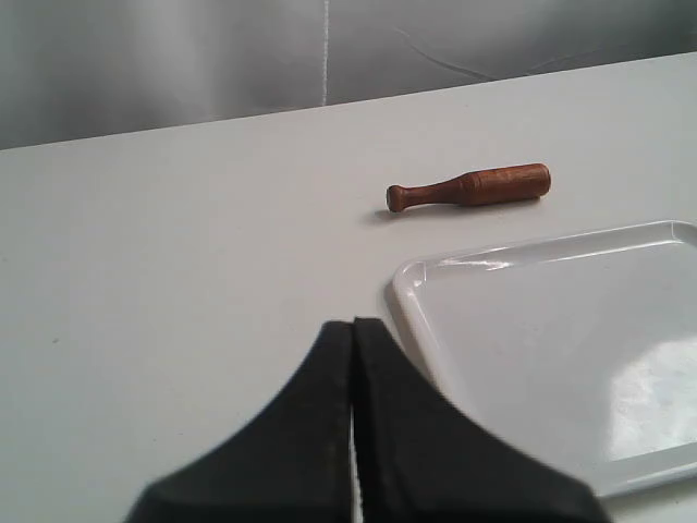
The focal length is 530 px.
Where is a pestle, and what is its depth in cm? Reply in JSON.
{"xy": [471, 186], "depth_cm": 42.5}
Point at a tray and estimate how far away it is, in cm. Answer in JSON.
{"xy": [566, 327], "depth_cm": 34.5}
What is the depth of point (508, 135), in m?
0.54
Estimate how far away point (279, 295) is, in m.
0.40
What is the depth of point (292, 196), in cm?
50.1
